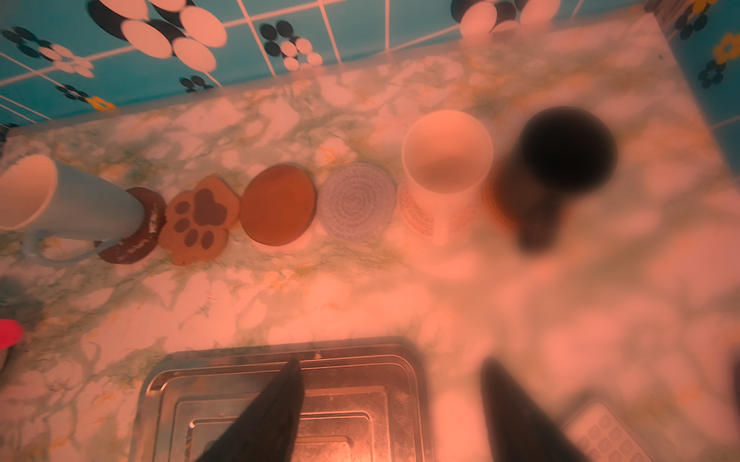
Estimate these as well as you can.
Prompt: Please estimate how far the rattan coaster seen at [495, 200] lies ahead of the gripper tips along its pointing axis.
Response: 24.2 cm

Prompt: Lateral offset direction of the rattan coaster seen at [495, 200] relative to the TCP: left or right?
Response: Right

